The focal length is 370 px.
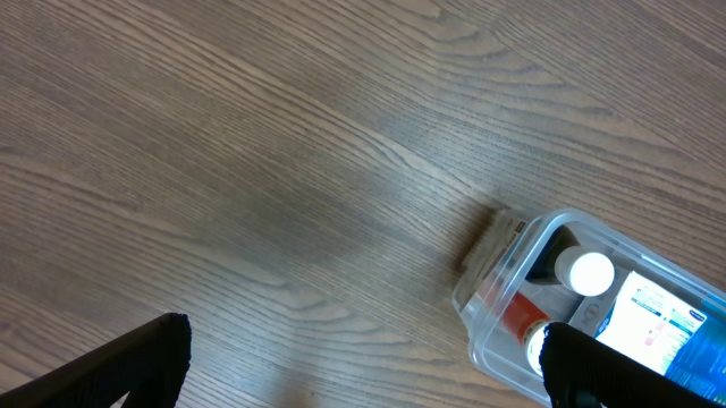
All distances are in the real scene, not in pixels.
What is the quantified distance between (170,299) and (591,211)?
40.8 centimetres

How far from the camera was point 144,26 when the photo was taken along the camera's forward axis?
311 millimetres

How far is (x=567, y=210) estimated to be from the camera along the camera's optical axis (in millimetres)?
248

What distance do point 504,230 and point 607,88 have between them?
6.65 inches

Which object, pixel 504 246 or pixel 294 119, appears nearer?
pixel 504 246

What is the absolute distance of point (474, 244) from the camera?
13.78 inches

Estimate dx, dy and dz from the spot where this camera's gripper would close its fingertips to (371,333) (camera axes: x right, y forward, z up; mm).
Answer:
(7, 261, -91)

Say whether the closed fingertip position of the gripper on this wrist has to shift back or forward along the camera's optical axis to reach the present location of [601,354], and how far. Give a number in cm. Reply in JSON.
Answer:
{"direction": "back", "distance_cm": 2.1}

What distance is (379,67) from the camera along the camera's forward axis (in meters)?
0.33

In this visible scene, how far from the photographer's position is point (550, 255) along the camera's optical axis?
0.26 metres

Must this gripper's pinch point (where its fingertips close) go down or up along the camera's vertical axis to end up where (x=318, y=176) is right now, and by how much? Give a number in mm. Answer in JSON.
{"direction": "up", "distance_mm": 60}

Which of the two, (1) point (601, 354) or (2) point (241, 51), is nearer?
(1) point (601, 354)

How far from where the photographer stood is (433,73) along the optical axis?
0.33 m

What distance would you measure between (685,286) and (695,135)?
14.5 centimetres

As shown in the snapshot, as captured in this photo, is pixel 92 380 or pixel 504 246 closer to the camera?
pixel 92 380

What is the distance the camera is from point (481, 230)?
0.35 m

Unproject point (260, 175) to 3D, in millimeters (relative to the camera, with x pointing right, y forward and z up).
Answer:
(-94, 332, 27)

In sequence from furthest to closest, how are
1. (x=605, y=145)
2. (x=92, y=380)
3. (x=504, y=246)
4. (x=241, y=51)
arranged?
(x=605, y=145), (x=241, y=51), (x=504, y=246), (x=92, y=380)

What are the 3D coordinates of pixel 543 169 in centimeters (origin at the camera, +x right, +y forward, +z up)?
(16.8, 34.4, 3.4)

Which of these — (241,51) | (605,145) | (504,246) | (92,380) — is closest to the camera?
(92,380)

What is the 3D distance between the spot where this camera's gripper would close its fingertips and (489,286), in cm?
20.1

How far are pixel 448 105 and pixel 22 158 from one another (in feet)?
1.24

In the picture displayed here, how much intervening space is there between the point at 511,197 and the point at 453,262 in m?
0.08

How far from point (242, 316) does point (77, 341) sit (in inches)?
6.14

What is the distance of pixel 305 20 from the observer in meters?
0.32

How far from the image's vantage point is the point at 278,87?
323 mm

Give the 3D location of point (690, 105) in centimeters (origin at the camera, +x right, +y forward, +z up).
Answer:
(30.7, 34.4, 9.4)
